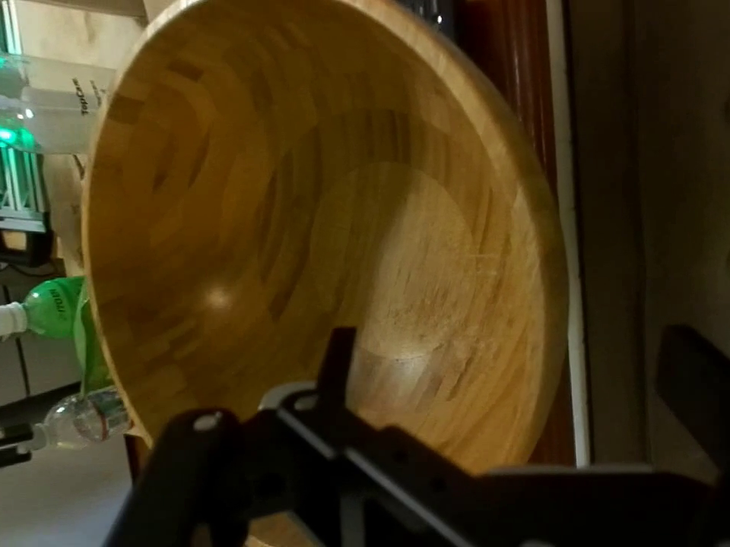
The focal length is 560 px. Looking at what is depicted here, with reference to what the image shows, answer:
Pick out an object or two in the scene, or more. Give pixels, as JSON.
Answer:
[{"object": "pump bottle", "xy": [53, 106]}, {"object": "green bottle", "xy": [53, 308]}]

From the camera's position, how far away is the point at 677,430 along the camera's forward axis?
62.5cm

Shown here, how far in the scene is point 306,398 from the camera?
0.12 metres

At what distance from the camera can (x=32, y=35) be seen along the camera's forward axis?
97.0cm

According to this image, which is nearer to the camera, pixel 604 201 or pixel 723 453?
pixel 723 453

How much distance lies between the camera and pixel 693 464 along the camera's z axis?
623mm

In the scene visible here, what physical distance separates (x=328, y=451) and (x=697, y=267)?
62.0cm

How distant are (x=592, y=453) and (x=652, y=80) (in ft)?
1.49

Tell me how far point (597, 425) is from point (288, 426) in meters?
0.67

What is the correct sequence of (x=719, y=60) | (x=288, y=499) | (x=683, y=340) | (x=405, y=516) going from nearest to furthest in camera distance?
1. (x=405, y=516)
2. (x=288, y=499)
3. (x=683, y=340)
4. (x=719, y=60)

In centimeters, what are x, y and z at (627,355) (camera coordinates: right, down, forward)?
(31.3, 9.8, 64.3)

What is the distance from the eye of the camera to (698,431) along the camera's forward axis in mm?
135

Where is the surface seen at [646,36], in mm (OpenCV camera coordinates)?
(298, -251, 572)

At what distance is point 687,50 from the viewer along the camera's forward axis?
0.57 meters

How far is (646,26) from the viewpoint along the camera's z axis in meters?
0.57

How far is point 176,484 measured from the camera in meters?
0.09

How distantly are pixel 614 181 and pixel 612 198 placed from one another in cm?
2.0

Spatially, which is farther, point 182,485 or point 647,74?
point 647,74
